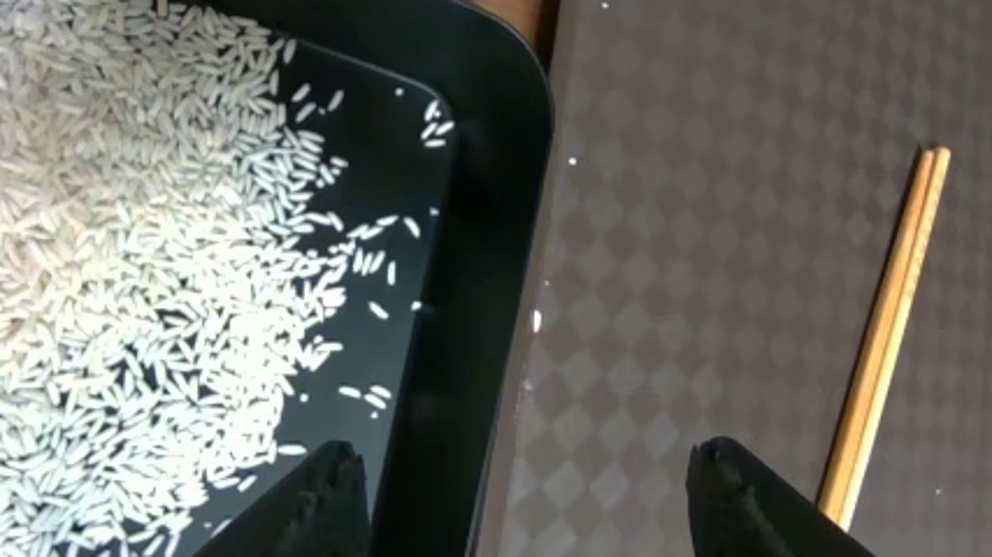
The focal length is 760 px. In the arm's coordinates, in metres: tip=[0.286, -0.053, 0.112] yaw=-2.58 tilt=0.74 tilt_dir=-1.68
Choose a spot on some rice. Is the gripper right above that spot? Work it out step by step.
Rice: pixel (59, 300)
Spot straight below the gripper: (291, 379)
Error right in the picture ~ -0.054 m
Error up in the picture ~ 0.021 m
Picture right, in the arm's axes = (cos(yaw), sin(yaw)) = (cos(-2.58), sin(-2.58)) = (-0.846, -0.533)
Picture up, in the arm's axes = (-sin(yaw), cos(yaw)) = (0.533, -0.846)
Move = error right * picture right + error up * picture up = -0.054 * (-0.846, -0.533) + 0.021 * (0.533, -0.846) = (0.057, 0.011) m
Target = tip + move = (0.286, -0.053) + (0.057, 0.011) = (0.343, -0.042) m
Length of the move = sqrt(0.057**2 + 0.011**2) = 0.058 m
Lined up (within 0.02 m)? 0.058 >= 0.02, so no
